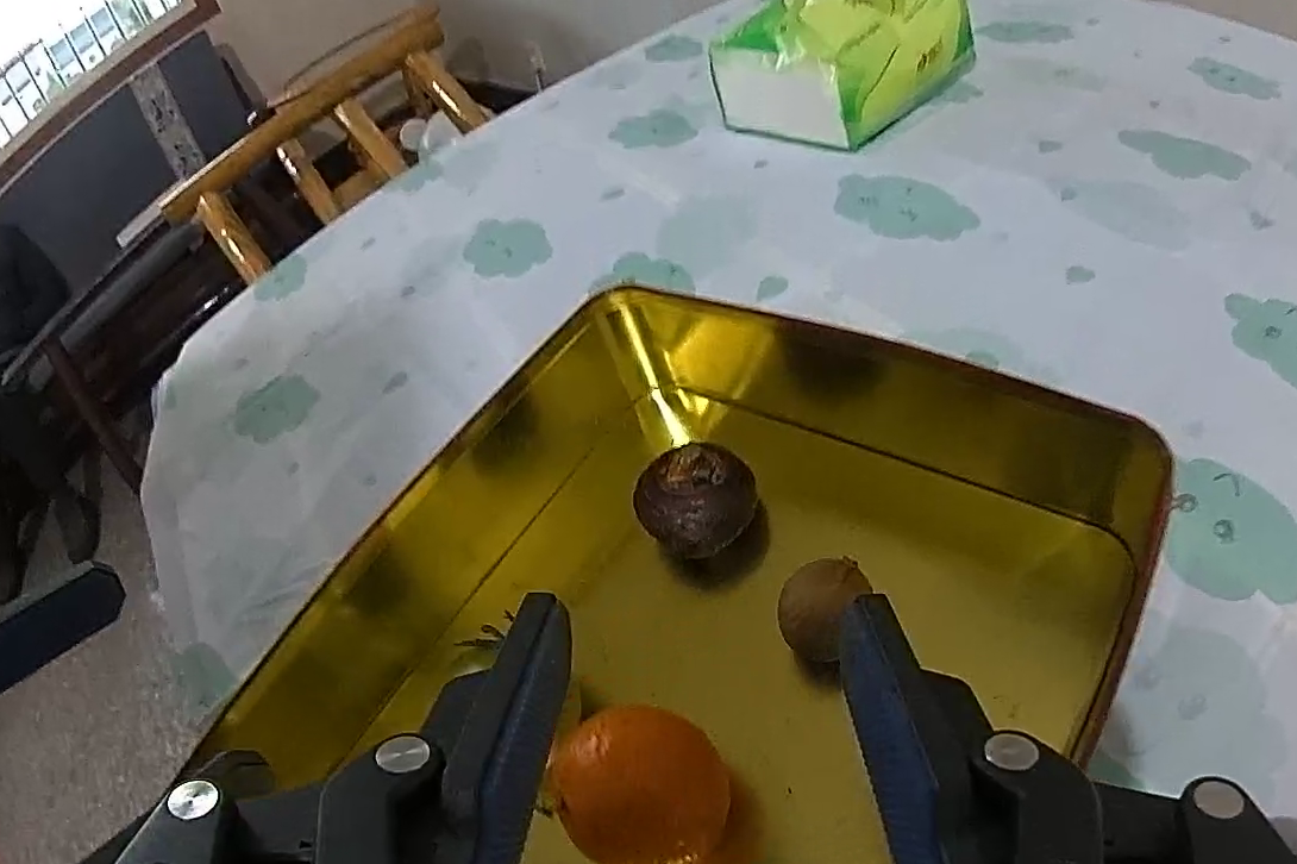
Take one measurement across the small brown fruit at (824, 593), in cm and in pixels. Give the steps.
Real span ≈ 2.6 cm
Edges: (795, 652), (842, 558)
Apparent span = sqrt((842 - 795)^2 + (652 - 558)^2) = 105 px
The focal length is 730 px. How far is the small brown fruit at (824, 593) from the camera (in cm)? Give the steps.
Distance = focal length * real span / apparent span = 730 * 2.6 / 105 = 18.1 cm
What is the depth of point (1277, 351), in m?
0.198
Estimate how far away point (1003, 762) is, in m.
0.074
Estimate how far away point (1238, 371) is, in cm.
19.8
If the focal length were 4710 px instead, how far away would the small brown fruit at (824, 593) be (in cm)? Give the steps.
Distance = focal length * real span / apparent span = 4710 * 2.6 / 105 = 116.6 cm
